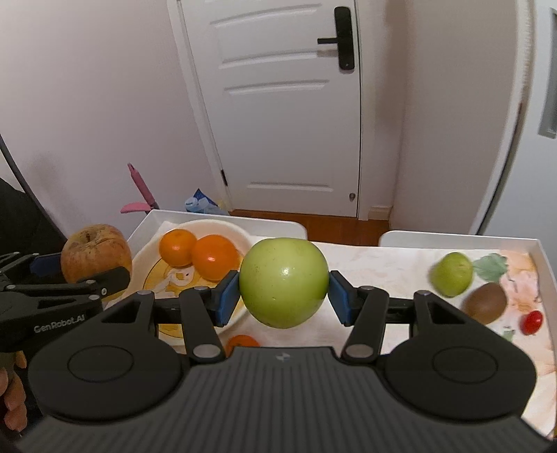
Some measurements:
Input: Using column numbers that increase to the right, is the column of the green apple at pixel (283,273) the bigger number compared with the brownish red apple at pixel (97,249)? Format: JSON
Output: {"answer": "yes"}
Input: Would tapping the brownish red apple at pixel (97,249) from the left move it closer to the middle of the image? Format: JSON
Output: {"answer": "yes"}
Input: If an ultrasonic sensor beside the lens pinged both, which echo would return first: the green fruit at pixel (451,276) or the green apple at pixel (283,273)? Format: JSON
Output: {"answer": "the green apple"}
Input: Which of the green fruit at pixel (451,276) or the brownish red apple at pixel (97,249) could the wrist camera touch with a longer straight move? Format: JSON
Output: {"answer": "the green fruit"}
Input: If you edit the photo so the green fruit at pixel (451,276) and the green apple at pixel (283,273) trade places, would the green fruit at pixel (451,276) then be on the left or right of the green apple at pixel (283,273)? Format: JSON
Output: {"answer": "left"}
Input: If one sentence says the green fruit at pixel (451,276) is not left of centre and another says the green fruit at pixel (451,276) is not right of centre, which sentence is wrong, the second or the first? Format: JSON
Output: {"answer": "the second"}
